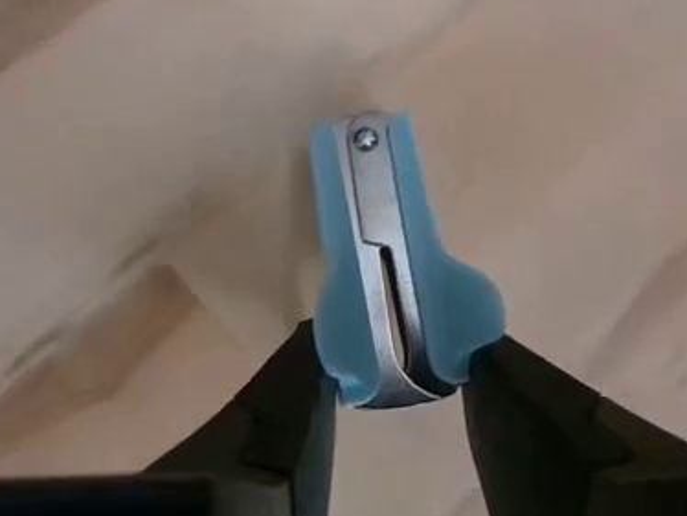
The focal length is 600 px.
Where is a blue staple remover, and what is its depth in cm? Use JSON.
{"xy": [408, 307], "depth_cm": 10.4}
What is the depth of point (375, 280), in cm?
10.5
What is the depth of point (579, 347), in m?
0.14
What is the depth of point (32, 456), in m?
0.11
